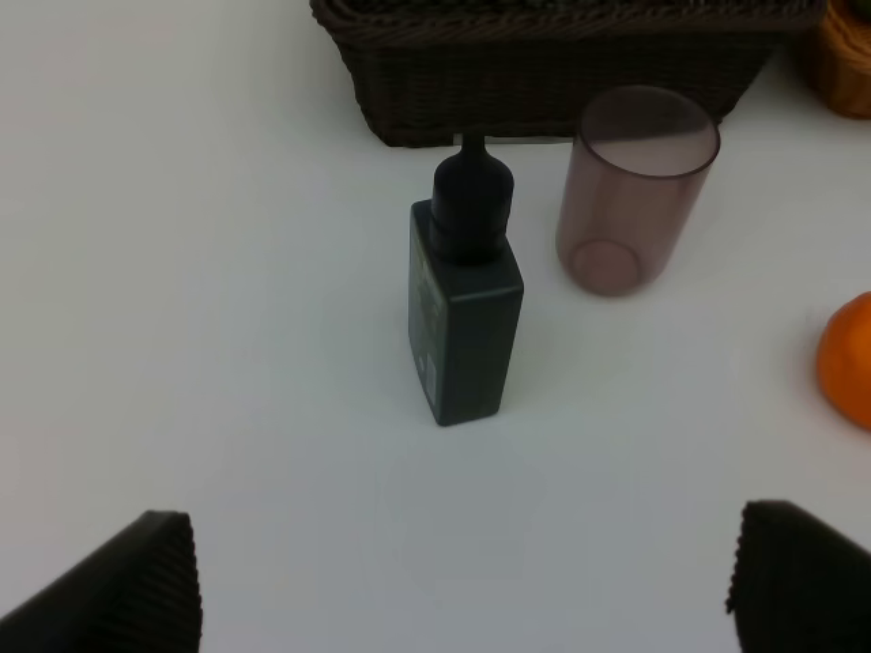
- If a robot asked for the leftmost of the orange at x=845, y=343 and the mauve cup picked the orange at x=845, y=343, did it make a mistake?
- Yes
- Pushing the orange at x=845, y=343 over toward the mauve cup: left or right, camera view?
- Left
- Cutting away the image from the bottom up, is the mauve cup gone before the orange at x=845, y=343?
- No
